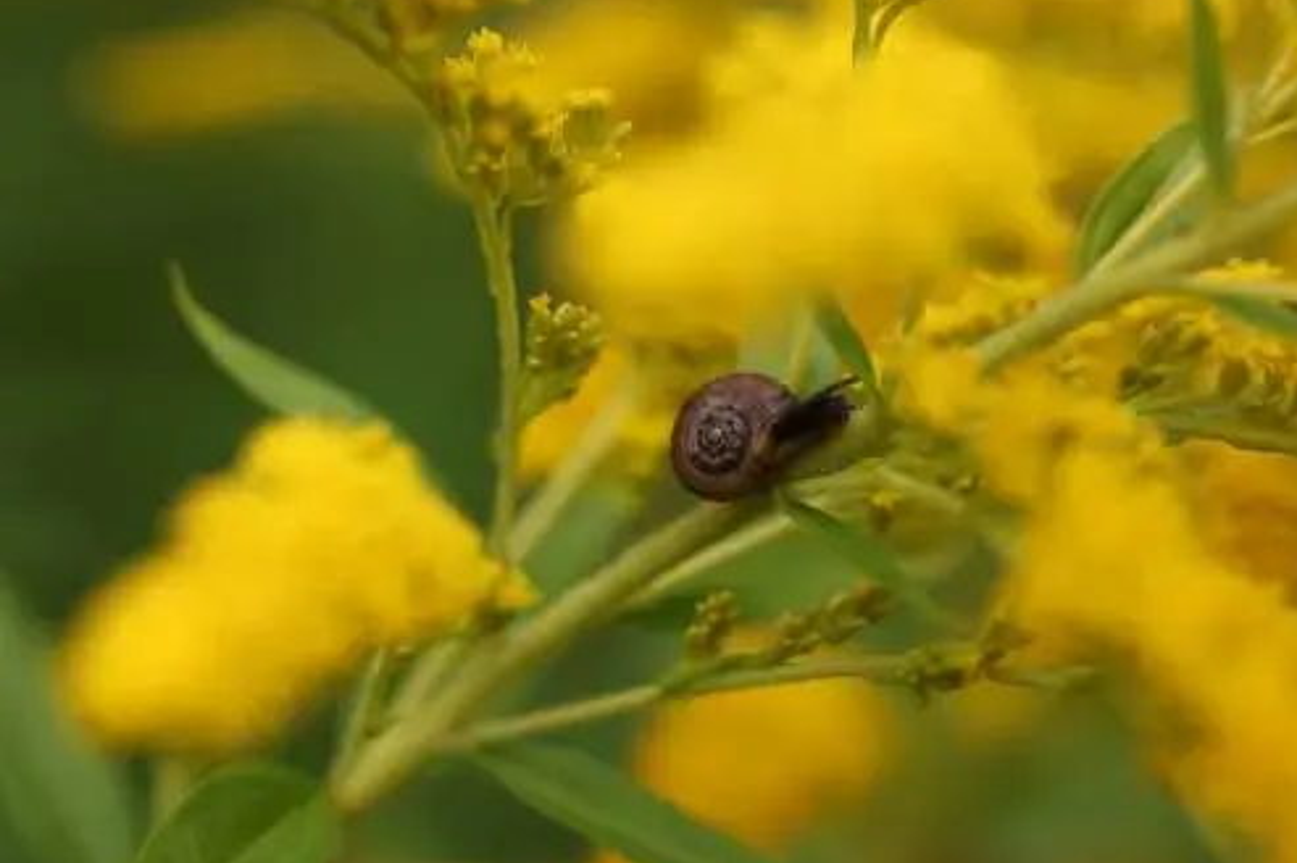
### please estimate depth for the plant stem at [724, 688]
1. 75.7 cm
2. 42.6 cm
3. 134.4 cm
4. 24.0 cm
2

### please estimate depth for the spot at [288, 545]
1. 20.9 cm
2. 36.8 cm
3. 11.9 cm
2

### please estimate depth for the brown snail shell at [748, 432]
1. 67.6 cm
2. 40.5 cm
2

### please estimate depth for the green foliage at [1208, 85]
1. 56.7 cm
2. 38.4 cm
2

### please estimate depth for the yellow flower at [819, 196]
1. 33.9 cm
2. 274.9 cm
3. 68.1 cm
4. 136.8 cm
1

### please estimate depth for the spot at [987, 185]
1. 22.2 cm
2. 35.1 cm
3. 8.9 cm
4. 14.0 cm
2

